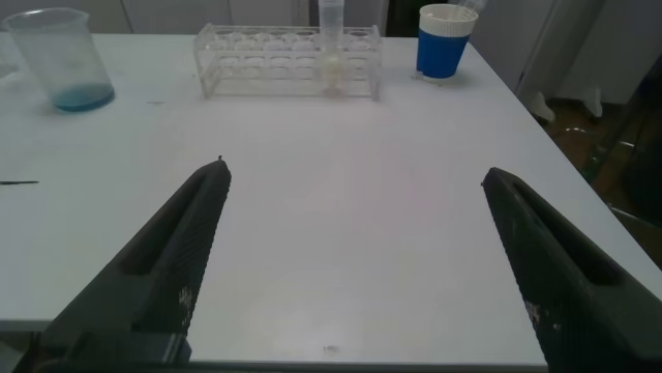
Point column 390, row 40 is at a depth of 61.2 cm.
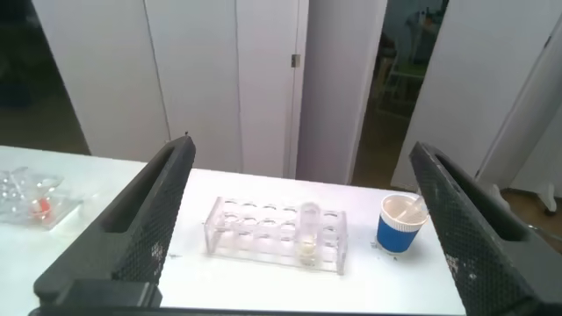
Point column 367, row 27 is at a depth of 100.4 cm.
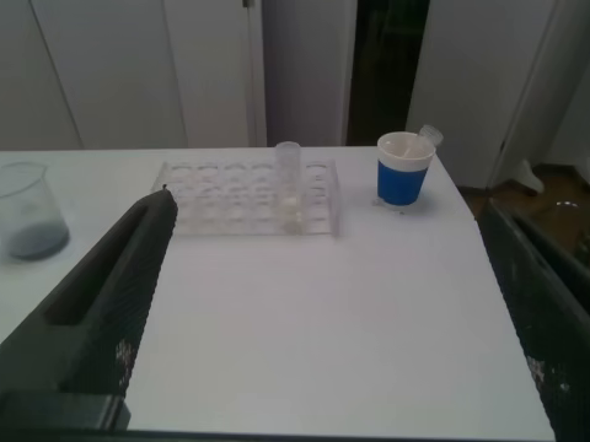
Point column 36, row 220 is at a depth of 47.2 cm.
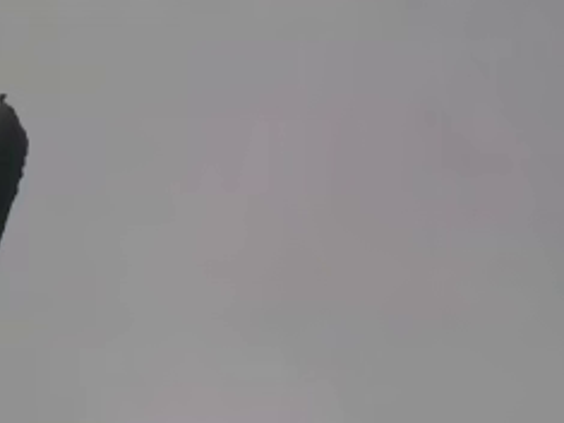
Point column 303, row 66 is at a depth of 37.7 cm.
